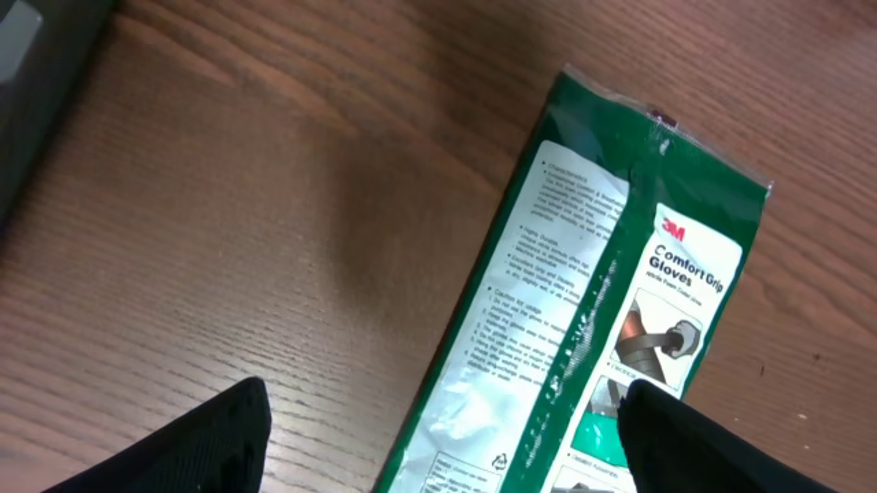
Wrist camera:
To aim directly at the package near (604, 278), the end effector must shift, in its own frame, down.
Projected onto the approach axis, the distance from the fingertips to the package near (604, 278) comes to 123 mm.
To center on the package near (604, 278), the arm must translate right.
